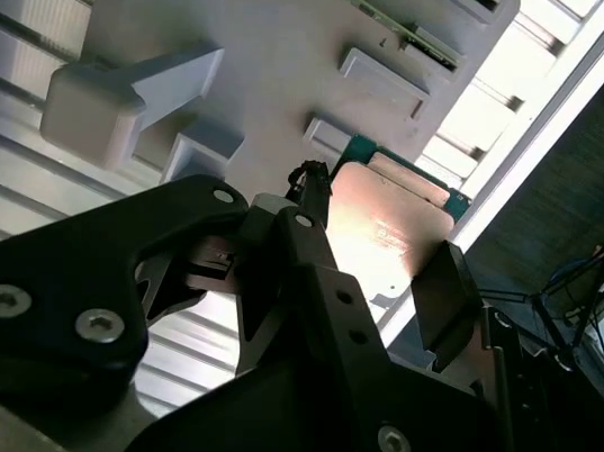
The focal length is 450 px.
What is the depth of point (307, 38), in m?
0.268
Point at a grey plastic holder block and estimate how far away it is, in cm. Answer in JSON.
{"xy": [377, 78], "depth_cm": 26.8}
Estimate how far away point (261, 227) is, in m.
0.112
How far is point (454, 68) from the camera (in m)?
0.253
